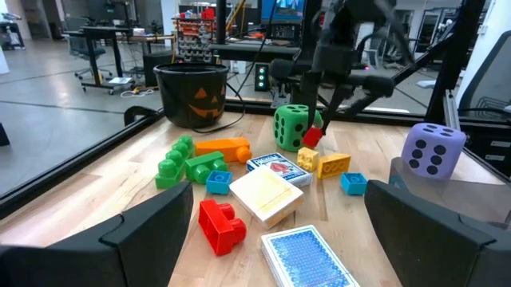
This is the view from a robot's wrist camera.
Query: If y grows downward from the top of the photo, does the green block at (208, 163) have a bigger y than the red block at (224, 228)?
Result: no
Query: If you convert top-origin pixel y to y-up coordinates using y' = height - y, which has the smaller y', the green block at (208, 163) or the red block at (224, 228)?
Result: the red block
